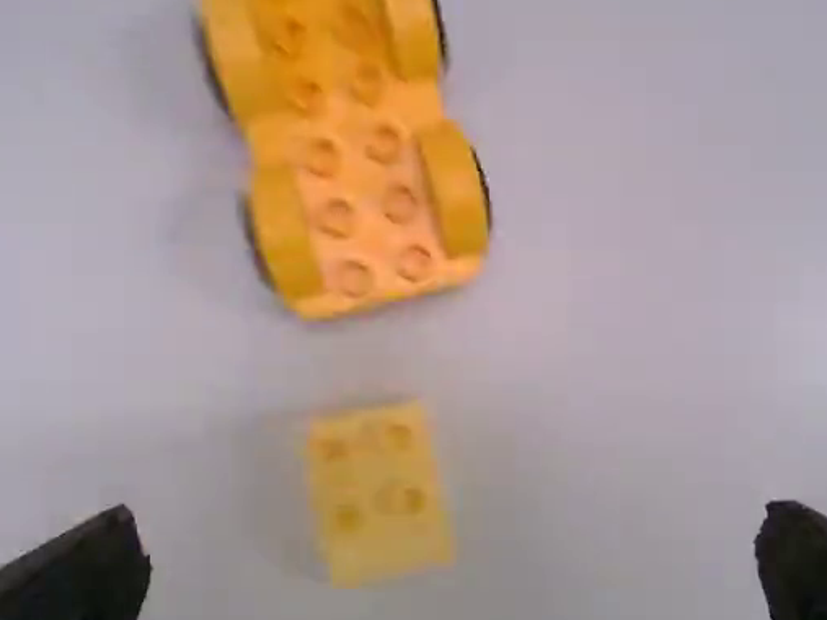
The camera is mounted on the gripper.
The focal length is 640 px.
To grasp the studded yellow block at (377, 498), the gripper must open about 0.032 m.
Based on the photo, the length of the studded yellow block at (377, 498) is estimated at 0.046 m.
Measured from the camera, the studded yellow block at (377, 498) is 0.160 m away.
